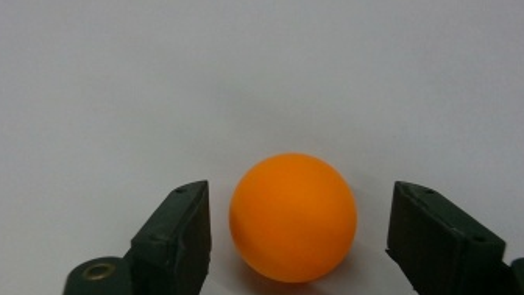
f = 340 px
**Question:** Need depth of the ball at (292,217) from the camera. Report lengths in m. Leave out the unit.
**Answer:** 0.099

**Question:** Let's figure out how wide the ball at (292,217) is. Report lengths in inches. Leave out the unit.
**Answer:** 1.5

